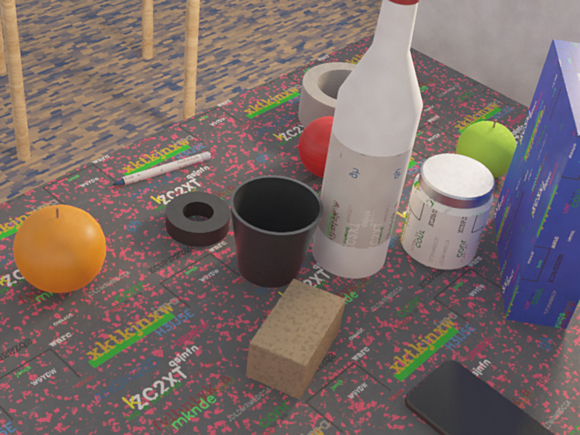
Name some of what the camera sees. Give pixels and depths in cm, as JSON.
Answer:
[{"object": "box", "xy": [544, 200], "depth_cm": 76.6}, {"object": "pen", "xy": [163, 169], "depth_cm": 94.9}]

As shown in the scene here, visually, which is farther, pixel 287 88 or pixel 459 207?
pixel 287 88

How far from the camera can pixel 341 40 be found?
8.269ft

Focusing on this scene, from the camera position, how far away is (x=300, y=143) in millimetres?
960

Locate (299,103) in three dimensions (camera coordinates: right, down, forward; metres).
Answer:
(0.012, -0.145, 1.097)

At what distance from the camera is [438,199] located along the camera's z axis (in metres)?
0.831

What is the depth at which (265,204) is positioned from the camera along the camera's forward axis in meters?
0.853

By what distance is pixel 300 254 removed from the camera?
0.814 metres

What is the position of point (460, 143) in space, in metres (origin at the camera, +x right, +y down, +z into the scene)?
(0.196, -0.085, 0.995)

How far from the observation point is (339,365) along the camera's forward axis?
0.771 metres

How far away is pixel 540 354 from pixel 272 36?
1831mm

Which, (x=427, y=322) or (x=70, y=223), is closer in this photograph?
(x=70, y=223)

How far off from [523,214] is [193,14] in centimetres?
119.1

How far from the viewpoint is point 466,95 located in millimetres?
1158

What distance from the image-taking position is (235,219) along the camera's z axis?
791 millimetres

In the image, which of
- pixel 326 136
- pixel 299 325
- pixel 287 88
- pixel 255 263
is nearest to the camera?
pixel 299 325

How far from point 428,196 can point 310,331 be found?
0.195 metres

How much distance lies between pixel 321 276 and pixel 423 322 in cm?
10.9
